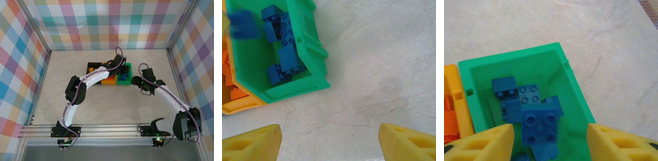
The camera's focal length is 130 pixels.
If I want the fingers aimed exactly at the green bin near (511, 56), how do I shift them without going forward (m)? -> 0.044 left, then 0.031 up
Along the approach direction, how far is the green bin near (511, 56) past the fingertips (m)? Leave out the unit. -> 0.079
